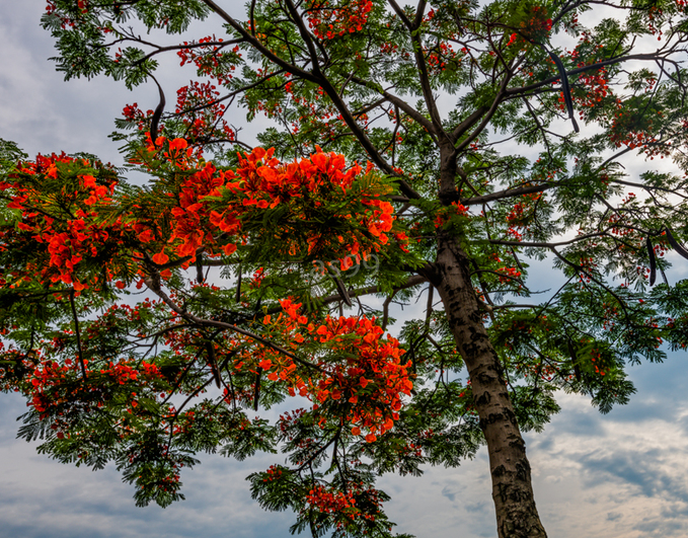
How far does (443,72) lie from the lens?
6746 millimetres

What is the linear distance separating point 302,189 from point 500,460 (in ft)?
10.0

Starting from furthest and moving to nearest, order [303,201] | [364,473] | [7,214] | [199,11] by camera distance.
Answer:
[364,473], [199,11], [7,214], [303,201]

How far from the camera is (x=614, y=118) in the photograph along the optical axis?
20.9 feet

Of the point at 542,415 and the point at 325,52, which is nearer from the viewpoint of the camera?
the point at 325,52

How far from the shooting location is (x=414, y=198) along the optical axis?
16.3 ft

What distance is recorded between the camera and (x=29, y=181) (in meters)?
2.56

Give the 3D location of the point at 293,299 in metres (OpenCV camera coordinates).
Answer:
(-0.39, 0.24, 3.27)

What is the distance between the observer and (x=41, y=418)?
4.00 m

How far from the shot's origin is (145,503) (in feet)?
18.4

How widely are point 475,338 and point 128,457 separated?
15.1 feet

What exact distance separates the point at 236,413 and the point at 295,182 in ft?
16.6

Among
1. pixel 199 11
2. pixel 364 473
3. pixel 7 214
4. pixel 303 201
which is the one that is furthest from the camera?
pixel 364 473

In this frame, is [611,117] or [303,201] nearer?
[303,201]

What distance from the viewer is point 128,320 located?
564 centimetres

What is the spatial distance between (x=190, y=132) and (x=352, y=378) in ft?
14.3

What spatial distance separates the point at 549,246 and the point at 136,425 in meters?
5.61

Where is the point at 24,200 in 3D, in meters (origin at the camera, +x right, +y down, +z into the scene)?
(-1.96, -0.42, 2.59)

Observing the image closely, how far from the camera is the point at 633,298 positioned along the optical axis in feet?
17.6

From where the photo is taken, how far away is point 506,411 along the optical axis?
3846 mm

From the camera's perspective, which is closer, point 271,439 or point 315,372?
point 315,372

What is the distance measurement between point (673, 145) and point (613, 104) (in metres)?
1.05

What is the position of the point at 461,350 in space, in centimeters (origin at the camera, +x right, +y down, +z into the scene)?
(125, 86, 445)
